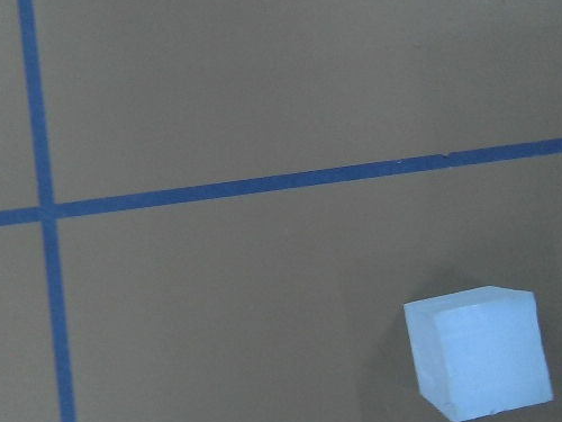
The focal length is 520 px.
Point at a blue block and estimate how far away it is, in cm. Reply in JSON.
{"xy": [479, 360], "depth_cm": 29.2}
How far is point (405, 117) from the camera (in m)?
0.356
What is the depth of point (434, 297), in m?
0.353
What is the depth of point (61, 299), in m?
0.346
